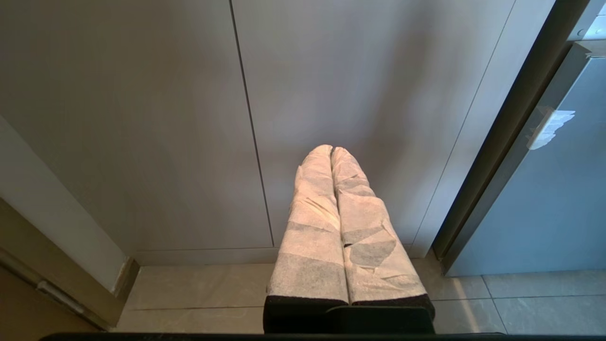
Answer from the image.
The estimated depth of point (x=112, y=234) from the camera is 950 mm.
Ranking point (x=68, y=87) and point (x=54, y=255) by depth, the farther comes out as point (x=54, y=255).
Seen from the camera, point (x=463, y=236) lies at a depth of 904 mm.
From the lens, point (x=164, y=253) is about 1047 mm away.
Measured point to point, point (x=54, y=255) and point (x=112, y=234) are 194 mm apart.
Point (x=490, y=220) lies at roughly 803 mm from the camera.
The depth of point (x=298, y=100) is 630 mm.
